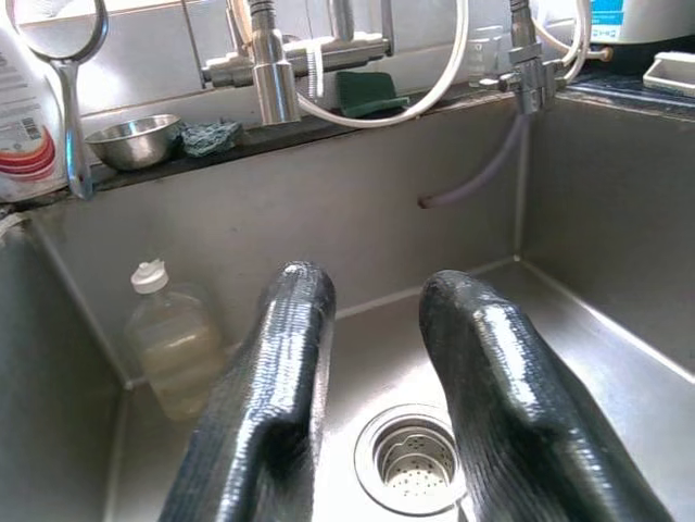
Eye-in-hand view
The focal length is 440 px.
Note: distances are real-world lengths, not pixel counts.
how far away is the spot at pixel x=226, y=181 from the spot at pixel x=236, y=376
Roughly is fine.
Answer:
about 0.39 m
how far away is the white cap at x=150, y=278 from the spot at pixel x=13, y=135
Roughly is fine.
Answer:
about 0.16 m
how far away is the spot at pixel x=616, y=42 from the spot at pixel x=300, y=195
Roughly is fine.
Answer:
about 0.36 m
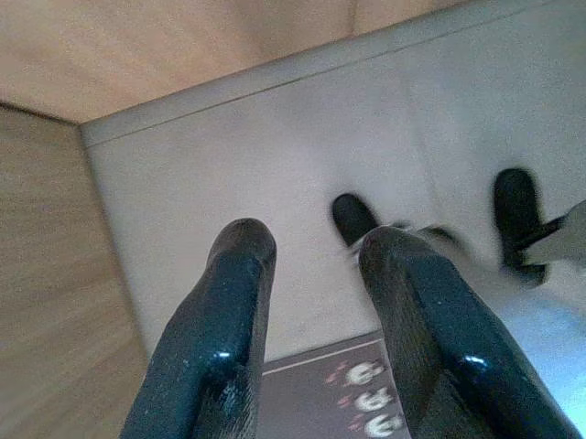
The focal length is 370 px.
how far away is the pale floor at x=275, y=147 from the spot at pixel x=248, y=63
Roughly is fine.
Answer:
about 0.14 m
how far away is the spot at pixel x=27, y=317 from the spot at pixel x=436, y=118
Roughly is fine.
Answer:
about 0.67 m
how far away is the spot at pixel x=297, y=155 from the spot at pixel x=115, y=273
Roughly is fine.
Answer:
about 0.39 m
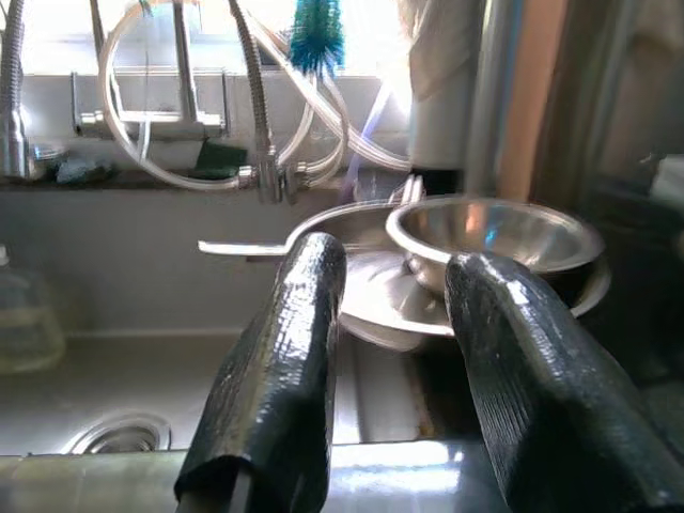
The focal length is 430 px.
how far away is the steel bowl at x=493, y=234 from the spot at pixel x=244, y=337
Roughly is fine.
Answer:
about 0.26 m
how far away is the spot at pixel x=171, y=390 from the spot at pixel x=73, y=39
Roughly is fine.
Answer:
about 0.52 m
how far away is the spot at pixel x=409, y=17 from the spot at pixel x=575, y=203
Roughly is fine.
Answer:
about 0.27 m
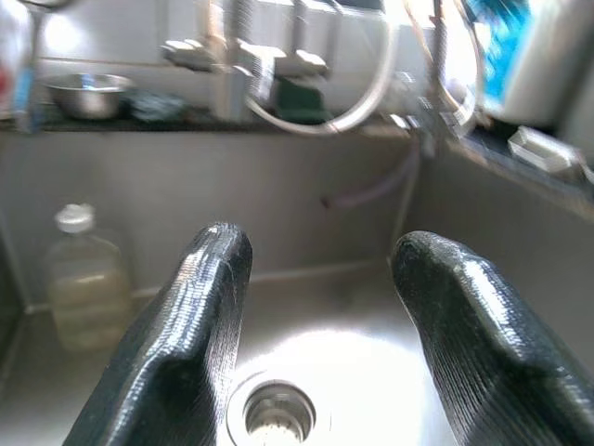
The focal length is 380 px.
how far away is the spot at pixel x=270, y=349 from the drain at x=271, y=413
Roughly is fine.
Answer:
about 0.08 m
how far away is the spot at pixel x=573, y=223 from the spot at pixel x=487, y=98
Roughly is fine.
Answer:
about 0.23 m
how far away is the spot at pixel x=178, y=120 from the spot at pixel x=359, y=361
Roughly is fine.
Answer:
about 0.35 m
